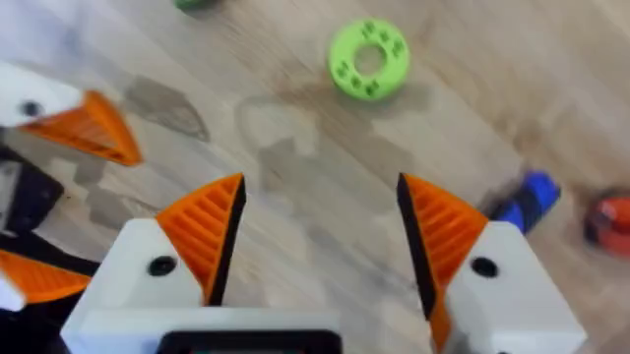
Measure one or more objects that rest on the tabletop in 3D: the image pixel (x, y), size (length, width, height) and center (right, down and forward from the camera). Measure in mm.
green object: [346, 42], [87, 83, 21], [59, -131, 400] mm

